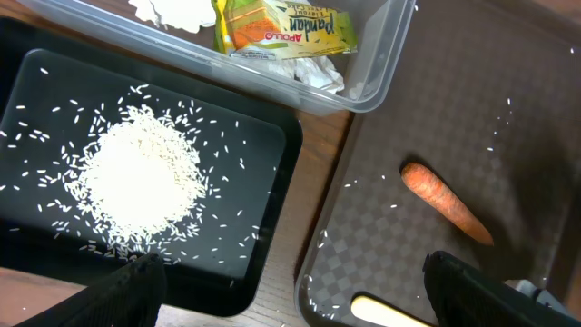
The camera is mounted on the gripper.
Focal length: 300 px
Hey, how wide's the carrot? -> 2.4 cm
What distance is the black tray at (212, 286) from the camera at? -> 28.5 cm
